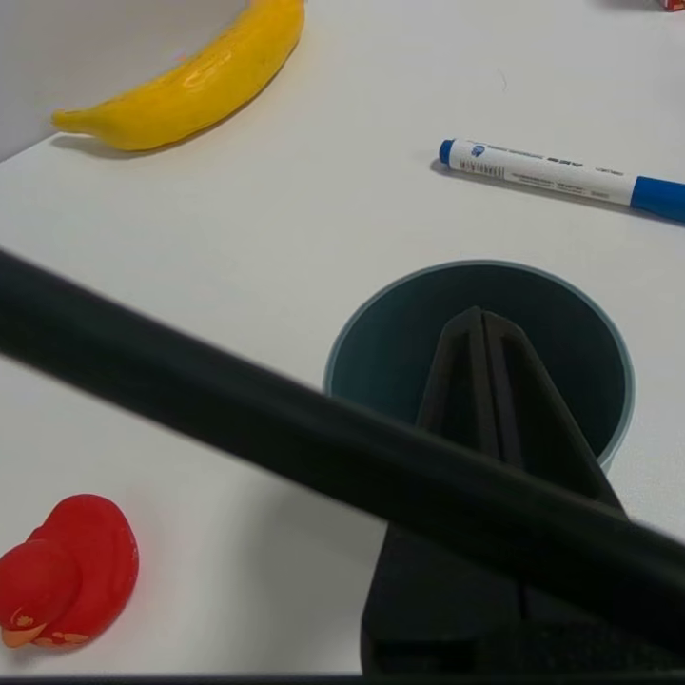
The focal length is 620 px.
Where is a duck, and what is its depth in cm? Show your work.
Pixel: (60, 573)
Opposite edges: (26, 539), (108, 625)
Size in the image = √((108 − 26)² + (625 − 539)²) = 119 px
Actual size ≈ 4.1 cm
Distance = focal length × actual size / size in the image = 620 × 4.1 / 119 = 21.4 cm
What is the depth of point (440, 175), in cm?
34.2
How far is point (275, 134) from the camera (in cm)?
38.1
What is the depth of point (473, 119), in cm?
36.9
